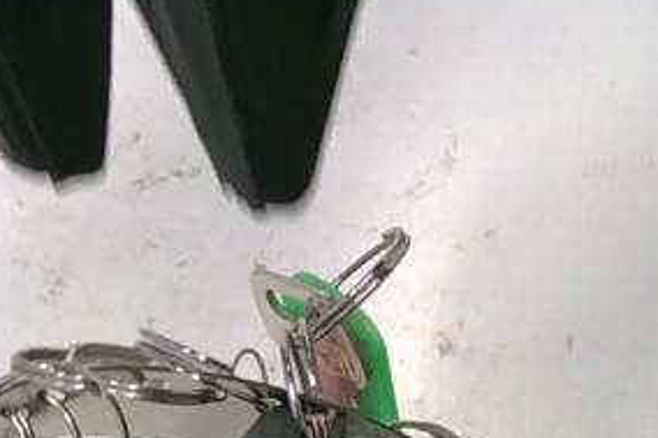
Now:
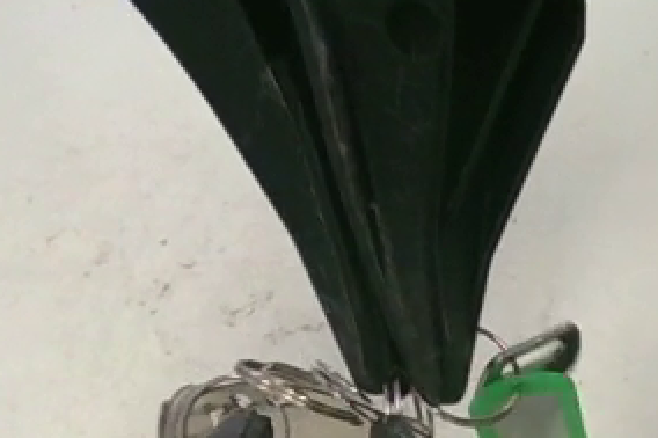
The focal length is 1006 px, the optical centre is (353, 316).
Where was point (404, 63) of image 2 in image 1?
moved
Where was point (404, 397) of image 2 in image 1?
moved
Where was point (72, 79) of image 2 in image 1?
out of view
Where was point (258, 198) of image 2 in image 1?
[121, 25]
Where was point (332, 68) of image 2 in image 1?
moved
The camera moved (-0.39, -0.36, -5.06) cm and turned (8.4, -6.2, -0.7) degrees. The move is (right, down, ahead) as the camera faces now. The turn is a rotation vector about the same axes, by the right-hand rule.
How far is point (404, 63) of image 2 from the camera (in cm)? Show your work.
Match in image 1: it moved, so can't triangulate
Depth ≈ 14.1 cm
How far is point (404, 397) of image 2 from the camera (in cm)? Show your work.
Match in image 1: it moved, so can't triangulate
Depth ≈ 18.8 cm
